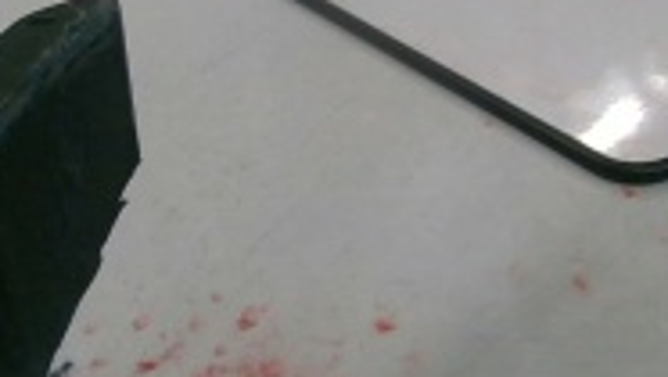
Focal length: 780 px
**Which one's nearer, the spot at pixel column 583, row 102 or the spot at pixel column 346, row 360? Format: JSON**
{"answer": "spot at pixel column 346, row 360"}

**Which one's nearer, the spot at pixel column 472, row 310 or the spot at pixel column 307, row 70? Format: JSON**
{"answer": "spot at pixel column 472, row 310"}

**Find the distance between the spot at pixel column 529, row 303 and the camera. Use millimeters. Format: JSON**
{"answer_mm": 177}

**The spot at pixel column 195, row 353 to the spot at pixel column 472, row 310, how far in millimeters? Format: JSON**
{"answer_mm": 64}

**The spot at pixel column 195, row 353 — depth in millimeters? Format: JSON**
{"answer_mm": 185}

